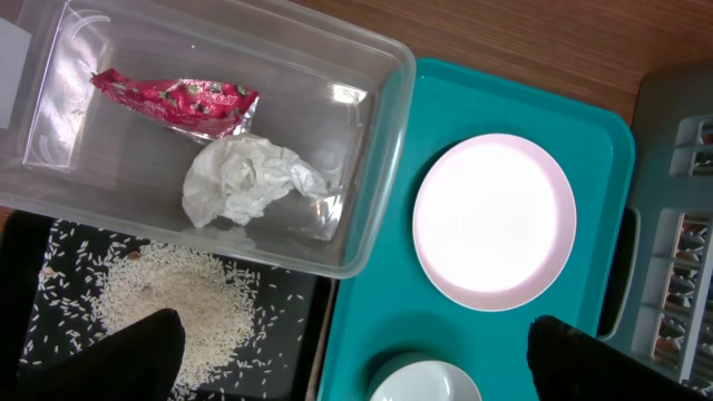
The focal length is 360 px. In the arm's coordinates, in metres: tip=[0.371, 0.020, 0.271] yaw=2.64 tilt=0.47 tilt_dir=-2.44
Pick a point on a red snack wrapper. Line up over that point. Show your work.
Red snack wrapper: at (204, 107)
Going straight down, the gripper lands at: (307, 229)
Gap right in the image ~ -0.095 m
Gap up in the image ~ 0.113 m
Image right, in the arm's axes = (cos(yaw), sin(yaw)) = (cos(2.64), sin(2.64)) = (-0.877, 0.481)
Image up, in the arm's axes = (-sin(yaw), cos(yaw)) = (-0.481, -0.877)
Move = gap right * image right + gap up * image up = -0.095 * (-0.877, 0.481) + 0.113 * (-0.481, -0.877) = (0.029, -0.145) m
New position = tip + move = (0.371, 0.020) + (0.029, -0.145) = (0.400, -0.125) m
Distance to move = sqrt(0.029**2 + (-0.145)**2) = 0.148 m
Lined up before moving (within 0.02 m)? 0.148 >= 0.02, so no
